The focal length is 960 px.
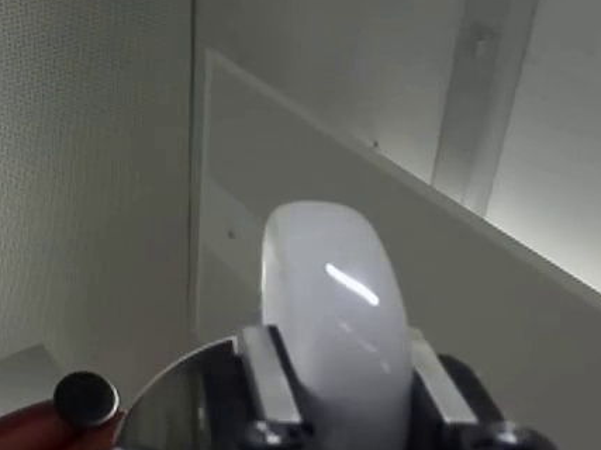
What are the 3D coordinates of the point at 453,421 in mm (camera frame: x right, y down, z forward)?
(20, 27, 135)

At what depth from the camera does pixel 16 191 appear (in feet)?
9.611

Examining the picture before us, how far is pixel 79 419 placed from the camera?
1.860m

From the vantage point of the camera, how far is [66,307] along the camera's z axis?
3238 millimetres

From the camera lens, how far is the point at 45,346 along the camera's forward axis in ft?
10.653

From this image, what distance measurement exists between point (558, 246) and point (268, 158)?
799mm

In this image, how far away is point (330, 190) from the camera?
8.107ft

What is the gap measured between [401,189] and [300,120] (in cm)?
38.2

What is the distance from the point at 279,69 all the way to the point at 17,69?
2.543 ft

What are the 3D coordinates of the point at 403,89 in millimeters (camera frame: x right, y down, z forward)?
(247, -339, 2516)

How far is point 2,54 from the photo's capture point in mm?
2733

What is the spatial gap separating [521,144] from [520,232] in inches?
8.37

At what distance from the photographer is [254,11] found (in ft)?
9.647

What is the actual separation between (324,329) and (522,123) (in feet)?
7.155

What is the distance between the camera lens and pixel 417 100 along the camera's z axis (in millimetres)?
2488

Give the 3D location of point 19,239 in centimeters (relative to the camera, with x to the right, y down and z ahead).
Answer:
(-90.5, 4.6, 300.6)

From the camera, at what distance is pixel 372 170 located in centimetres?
232.1
